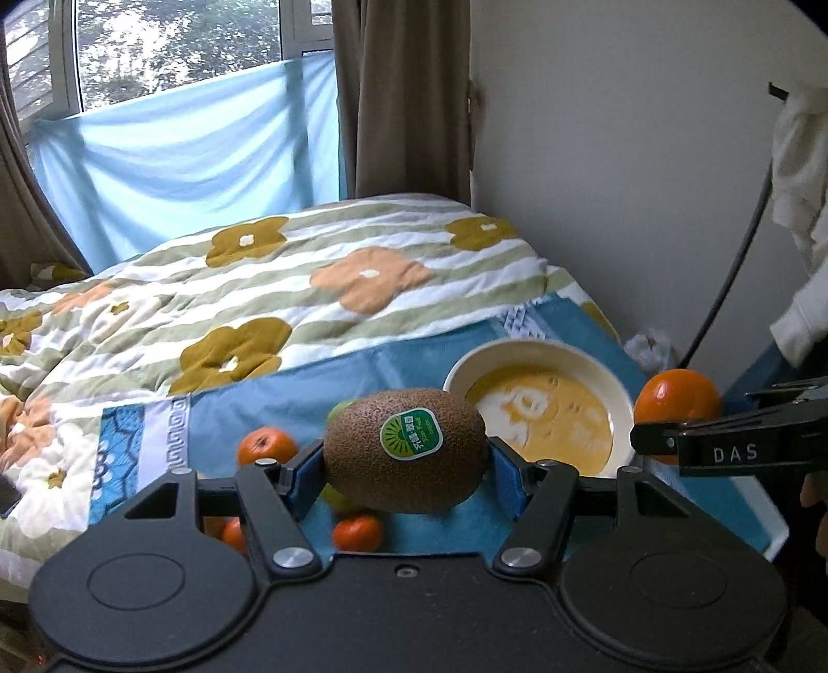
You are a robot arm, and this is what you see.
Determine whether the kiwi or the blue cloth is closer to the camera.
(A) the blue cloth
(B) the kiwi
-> B
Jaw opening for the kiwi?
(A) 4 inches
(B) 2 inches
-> B
